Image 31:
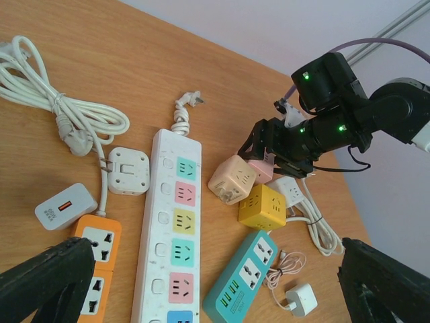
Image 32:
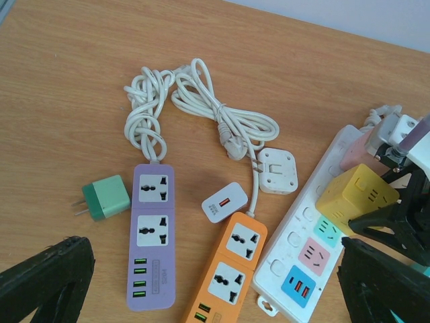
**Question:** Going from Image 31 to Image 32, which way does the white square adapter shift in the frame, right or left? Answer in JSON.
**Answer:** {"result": "right"}

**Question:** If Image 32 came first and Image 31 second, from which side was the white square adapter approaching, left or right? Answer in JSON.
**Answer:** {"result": "right"}

